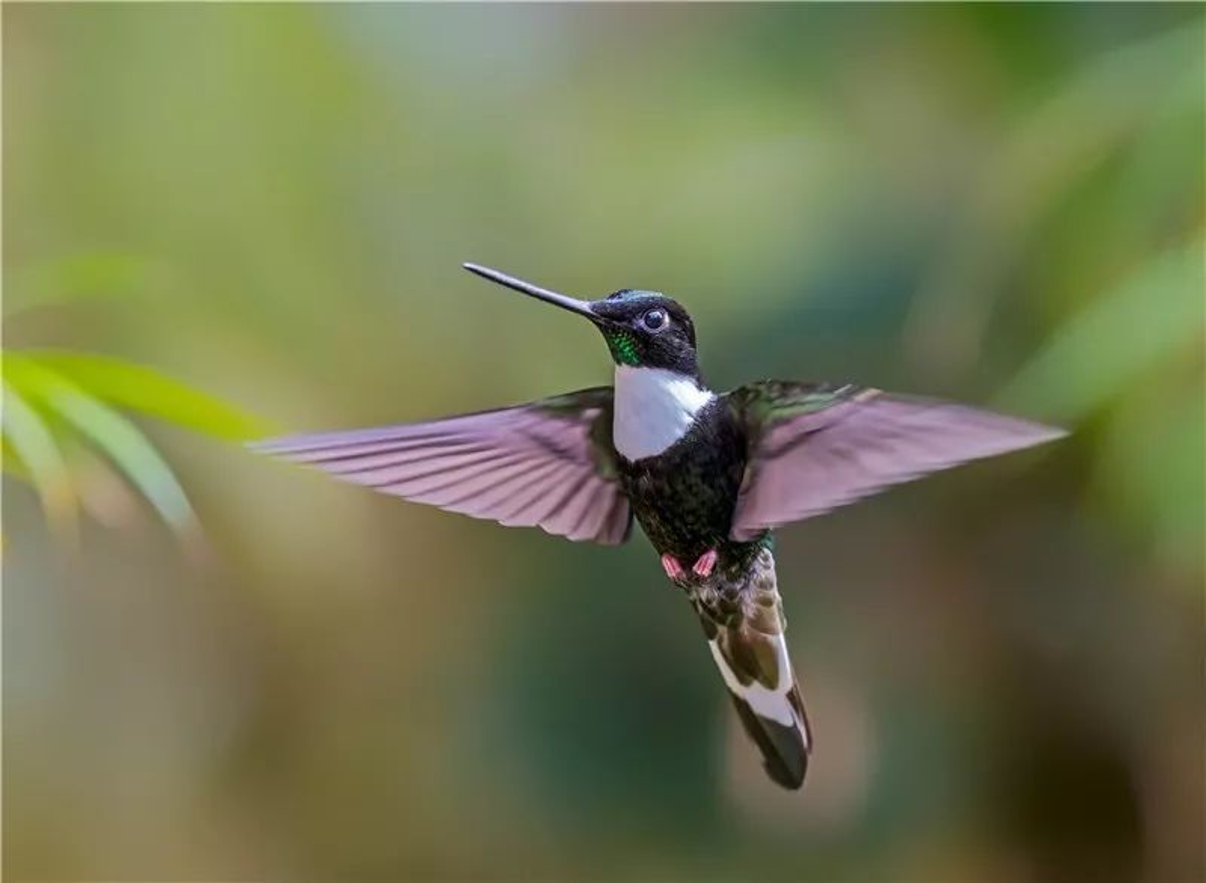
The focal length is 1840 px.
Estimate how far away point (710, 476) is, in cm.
36.5
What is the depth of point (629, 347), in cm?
34.3
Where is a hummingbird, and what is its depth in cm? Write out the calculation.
Position in the image: (676, 481)
Edges: (254, 445), (1062, 433)
Span in the image = √((1062 - 254)² + (445 - 433)²) = 808 px
Actual span ≈ 16.0 cm
Distance from the camera = focal length × actual span / span in the image = 1840 × 16.0 / 808 = 36.4 cm
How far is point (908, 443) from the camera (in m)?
0.326
